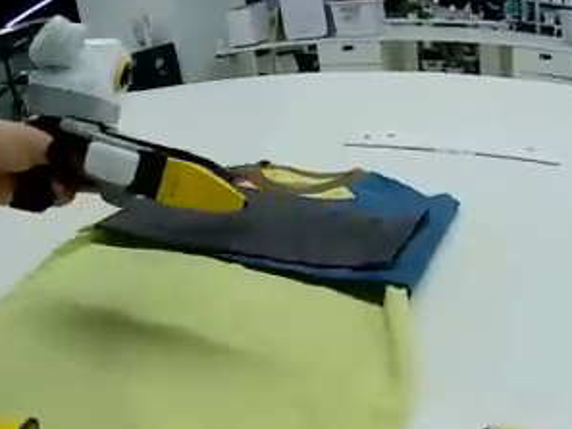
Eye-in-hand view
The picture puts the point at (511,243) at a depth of 0.301 metres.
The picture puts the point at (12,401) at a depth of 0.210 metres.
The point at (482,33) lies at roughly 2.267 metres from the camera.
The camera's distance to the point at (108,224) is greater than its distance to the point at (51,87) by 0.159 metres.
